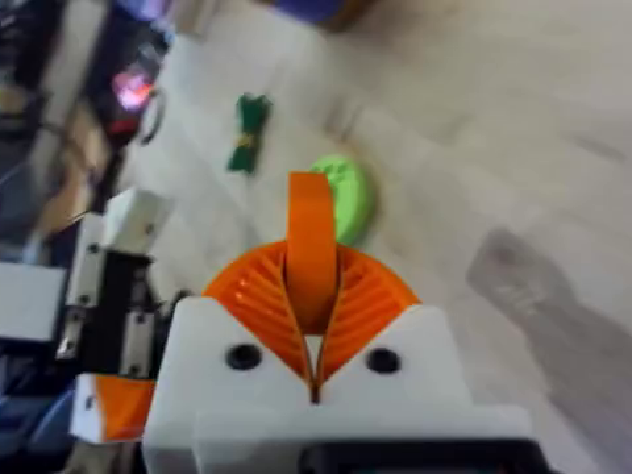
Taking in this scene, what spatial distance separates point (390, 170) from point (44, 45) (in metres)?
3.191

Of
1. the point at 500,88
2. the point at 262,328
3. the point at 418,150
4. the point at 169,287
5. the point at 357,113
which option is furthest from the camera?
the point at 169,287

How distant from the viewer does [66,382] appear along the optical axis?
1.540 feet

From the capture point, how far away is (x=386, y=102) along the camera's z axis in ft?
1.399

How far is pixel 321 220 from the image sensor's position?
182mm

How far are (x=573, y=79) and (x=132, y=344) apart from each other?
35.8 cm

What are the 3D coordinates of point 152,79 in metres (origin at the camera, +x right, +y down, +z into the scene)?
(-0.322, -0.310, 0.933)

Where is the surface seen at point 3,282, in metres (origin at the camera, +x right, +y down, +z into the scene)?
(-0.237, 0.034, 0.358)

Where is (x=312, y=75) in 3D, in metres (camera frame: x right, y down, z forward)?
(-0.004, -0.175, 0.520)

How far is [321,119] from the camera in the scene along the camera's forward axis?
0.491m

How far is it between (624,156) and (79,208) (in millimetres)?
1581

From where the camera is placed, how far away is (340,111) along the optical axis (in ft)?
1.548

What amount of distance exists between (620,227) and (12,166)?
321.1 cm

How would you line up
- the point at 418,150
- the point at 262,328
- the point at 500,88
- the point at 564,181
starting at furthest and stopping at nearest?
the point at 418,150 > the point at 500,88 > the point at 564,181 > the point at 262,328

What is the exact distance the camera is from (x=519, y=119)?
0.328 metres

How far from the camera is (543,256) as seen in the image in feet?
0.969

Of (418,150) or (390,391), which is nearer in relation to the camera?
(390,391)

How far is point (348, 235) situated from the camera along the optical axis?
408 millimetres

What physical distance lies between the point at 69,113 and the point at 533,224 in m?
2.086

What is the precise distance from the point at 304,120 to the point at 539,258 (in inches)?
11.71

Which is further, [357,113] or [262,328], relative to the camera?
[357,113]

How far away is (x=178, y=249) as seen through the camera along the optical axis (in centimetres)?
69.2

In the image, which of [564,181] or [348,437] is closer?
[348,437]
